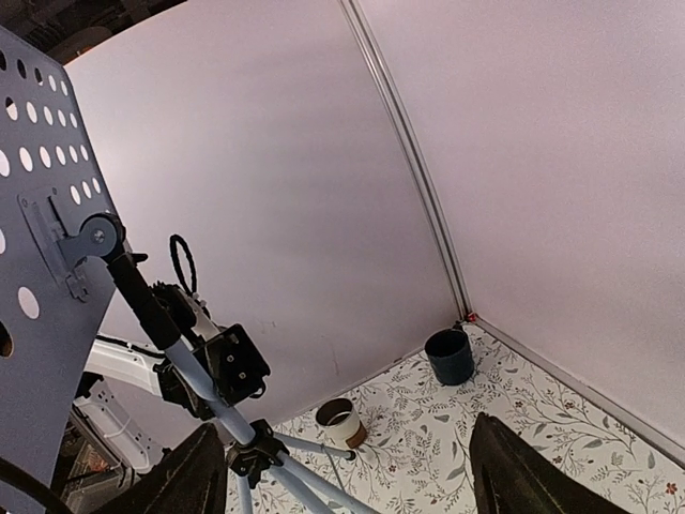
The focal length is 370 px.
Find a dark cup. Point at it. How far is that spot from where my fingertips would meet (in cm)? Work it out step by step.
Where the fingertips would meet: at (348, 441), depth ~ 9.3 cm
Dark cup: at (453, 368), depth ~ 66.1 cm
Ahead = object depth - fingertip depth = 66.1 - 9.3 = 56.8 cm
Right of the fingertips ~ 20.9 cm
Down from the fingertips ~ 16.7 cm
Distance = sqrt(ahead**2 + right**2 + down**2) = sqrt(56.8**2 + 20.9**2 + 16.7**2) = 62.8 cm
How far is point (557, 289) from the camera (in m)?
0.54
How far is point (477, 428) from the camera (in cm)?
9.2
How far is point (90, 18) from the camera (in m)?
2.16
